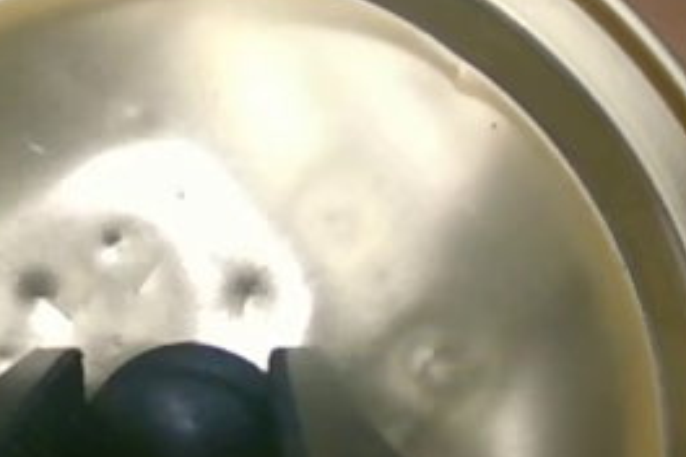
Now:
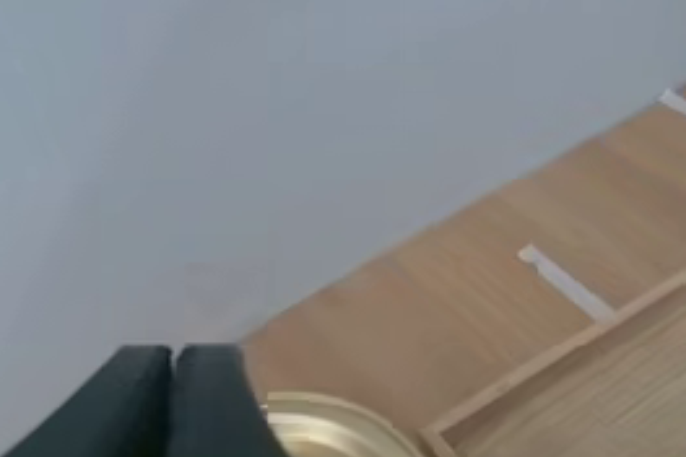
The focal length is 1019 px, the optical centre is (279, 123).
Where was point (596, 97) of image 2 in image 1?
out of view
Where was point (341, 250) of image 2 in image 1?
hidden
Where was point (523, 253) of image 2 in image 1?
hidden
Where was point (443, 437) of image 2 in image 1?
hidden
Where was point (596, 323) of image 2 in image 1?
hidden
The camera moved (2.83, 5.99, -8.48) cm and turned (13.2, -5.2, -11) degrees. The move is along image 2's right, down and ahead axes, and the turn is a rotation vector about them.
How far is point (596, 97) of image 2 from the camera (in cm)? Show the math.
Same point in image 1: out of view, so can't triangulate
Depth ≈ 67.4 cm
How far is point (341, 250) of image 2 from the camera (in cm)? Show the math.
Same point in image 1: hidden, so can't triangulate
Depth ≈ 63.0 cm
